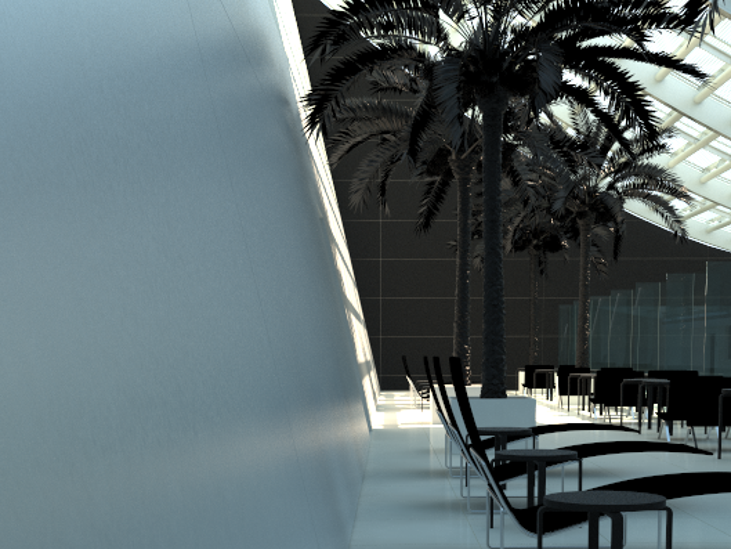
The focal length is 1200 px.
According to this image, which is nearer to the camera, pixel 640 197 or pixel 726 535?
pixel 726 535

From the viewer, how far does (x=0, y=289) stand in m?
1.68

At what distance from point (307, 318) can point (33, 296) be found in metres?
6.69

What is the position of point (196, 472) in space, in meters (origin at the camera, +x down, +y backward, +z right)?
(0.45, -2.77, -0.39)

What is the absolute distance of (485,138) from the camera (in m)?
14.8

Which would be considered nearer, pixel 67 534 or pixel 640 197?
pixel 67 534

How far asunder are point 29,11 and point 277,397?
290 centimetres

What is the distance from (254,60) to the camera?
31.9 feet

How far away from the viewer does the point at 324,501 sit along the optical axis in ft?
20.2

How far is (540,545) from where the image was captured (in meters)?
5.37

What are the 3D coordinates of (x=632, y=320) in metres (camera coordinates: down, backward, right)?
(1.06, -28.15, 6.21)

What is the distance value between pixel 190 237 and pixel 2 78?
65.8 inches

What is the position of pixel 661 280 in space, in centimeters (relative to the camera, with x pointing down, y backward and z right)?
(20, -3926, 956)

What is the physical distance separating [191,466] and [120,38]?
1210mm

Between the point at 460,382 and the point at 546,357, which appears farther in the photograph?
the point at 546,357

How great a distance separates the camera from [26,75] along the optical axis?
2.17 metres

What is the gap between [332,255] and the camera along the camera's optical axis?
1884 centimetres

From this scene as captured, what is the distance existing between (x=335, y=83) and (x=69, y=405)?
1399 centimetres

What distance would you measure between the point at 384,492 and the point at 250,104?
368 centimetres

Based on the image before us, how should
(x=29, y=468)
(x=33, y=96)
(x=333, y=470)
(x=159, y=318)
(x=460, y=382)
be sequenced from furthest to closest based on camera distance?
1. (x=333, y=470)
2. (x=460, y=382)
3. (x=159, y=318)
4. (x=33, y=96)
5. (x=29, y=468)

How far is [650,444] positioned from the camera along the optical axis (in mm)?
9257

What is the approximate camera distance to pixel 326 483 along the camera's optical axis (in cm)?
663

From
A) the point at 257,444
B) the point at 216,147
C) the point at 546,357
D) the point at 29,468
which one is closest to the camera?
the point at 29,468
